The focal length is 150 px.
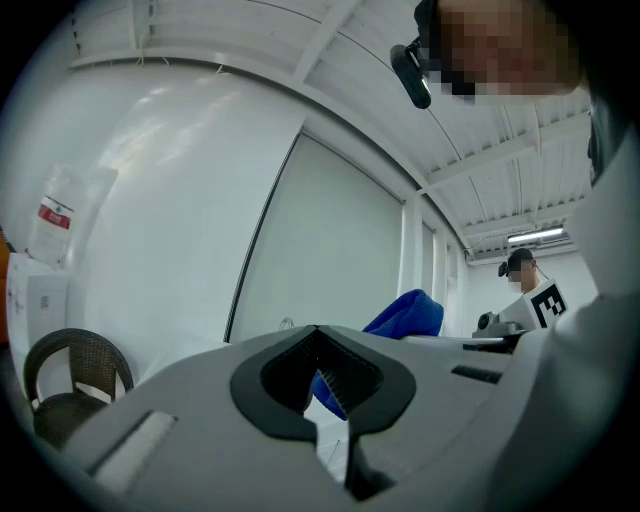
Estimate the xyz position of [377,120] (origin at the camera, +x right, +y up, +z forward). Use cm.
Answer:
(64.1, 145.1, 128.3)

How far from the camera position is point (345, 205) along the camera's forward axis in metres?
1.45

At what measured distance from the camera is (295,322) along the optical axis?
1.03 meters

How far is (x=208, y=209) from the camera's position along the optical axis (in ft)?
2.35

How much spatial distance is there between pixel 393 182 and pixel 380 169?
30.0 cm

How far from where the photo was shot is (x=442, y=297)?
2.22m

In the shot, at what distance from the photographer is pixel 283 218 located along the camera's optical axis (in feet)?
3.64

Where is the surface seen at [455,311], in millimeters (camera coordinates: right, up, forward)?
(2870, -1244, 2424)

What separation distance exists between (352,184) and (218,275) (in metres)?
1.51

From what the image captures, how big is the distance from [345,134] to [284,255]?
1427mm

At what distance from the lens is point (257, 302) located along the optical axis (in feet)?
3.05

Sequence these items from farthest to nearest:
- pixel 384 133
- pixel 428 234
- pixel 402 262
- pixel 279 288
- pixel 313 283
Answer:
pixel 428 234, pixel 402 262, pixel 384 133, pixel 313 283, pixel 279 288

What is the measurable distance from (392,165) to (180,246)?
231.3 centimetres

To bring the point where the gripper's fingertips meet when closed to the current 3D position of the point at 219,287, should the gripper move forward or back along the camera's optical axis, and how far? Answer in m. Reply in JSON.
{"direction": "forward", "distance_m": 0.594}

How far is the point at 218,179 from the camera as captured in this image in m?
0.76

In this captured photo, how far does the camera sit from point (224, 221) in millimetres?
756

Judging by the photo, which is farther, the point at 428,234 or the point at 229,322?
the point at 428,234

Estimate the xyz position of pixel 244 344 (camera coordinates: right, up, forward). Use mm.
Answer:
(-43, -53, 74)

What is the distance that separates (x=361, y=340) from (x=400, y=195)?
246.7cm

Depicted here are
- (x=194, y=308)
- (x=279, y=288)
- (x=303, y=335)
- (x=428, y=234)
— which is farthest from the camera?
(x=428, y=234)

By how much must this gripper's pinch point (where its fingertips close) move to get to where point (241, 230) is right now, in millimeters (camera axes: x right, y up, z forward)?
(-447, 179, 688)

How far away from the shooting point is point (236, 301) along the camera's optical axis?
0.86m

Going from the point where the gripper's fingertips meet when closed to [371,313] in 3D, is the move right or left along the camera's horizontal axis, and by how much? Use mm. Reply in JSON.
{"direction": "right", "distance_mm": 523}

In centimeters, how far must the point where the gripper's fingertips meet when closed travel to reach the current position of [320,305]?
110.7

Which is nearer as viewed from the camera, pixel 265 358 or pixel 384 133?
pixel 265 358

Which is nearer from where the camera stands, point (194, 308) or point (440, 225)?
point (194, 308)

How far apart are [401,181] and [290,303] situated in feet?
6.77
